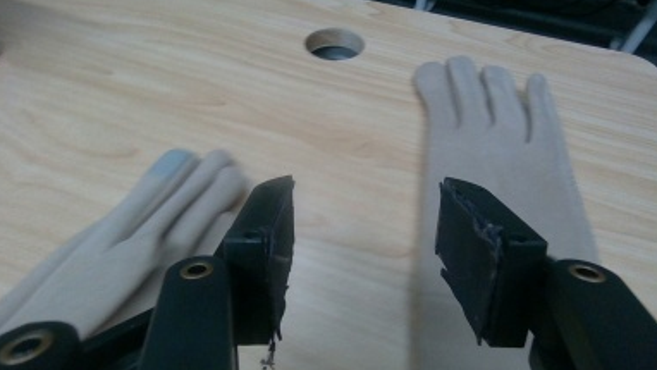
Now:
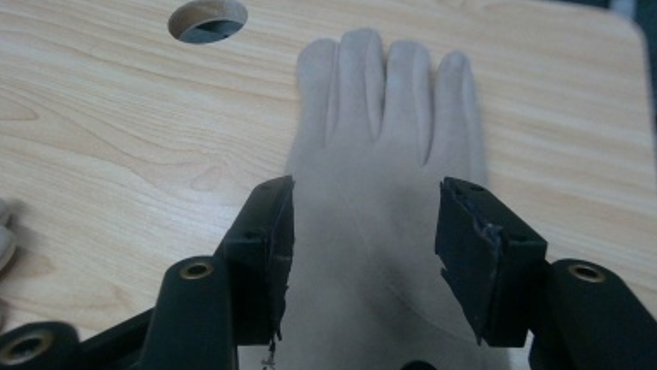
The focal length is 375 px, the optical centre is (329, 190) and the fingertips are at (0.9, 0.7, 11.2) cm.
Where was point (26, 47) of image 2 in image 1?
[200, 55]
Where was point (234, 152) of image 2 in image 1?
[379, 133]
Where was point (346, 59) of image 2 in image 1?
[457, 74]
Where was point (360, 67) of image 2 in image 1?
[467, 80]
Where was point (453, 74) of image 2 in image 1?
[538, 86]
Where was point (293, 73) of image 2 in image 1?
[410, 84]
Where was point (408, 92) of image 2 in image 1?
[506, 97]
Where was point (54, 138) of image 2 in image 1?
[241, 118]
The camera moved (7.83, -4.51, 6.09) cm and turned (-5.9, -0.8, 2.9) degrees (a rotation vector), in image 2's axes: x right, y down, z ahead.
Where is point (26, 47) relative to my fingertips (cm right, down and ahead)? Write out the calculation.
Same point in image 1: (200, 55)
Lens distortion: small
Without the rotation = (200, 55) rotated by (5.9, 0.8, -2.9) degrees = (193, 17)
Shift in x = 193 − 26 = 167 px
Pixels from centre = 193 − 329 = -136 px
Depth = (focal length × move right − pixels from centre × move ahead) / shift = (375 × 7.83 − (-136) × 6.09) / 167 = (2936.25 − (-828.24)) / 167 = 3764.49 / 167 = 22.5 cm
Right of the camera ≈ -18.3 cm
Down from the camera ≈ -8.7 cm
From the fingertips = (right, down, depth) − fingertips = (-18.3, -8.7, 22.5) − (0.9, 0.7, 11.2) = (-19.2, -9.4, 11.3) cm
Would closing now pinch that exact spot? no
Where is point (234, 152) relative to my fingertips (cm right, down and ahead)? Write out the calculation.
Same point in image 1: (379, 133)
Lens distortion: small
Without the rotation = (379, 133) rotated by (5.9, 0.8, -2.9) degrees = (381, 90)
Shift in x = 381 − 234 = 147 px
Pixels from centre = 381 − 329 = 52 px
Depth = (focal length × move right − pixels from centre × move ahead) / shift = (375 × 7.83 − 52 × 6.09) / 147 = (2936.25 − 316.68) / 147 = 2619.57 / 147 = 17.8 cm
Right of the camera = (x − centre x) × depth / focal length = (234 − 329) × 17.8 / 375 = -4.5 cm
Down from the camera = (y − centre y) × depth / focal length = (152 − 190) × 17.8 / 375 = -1.8 cm
From the fingertips = (right, down, depth) − fingertips = (-4.5, -1.8, 17.8) − (0.9, 0.7, 11.2) = (-5.4, -2.5, 6.6) cm
Would closing now pinch that exact spot? no
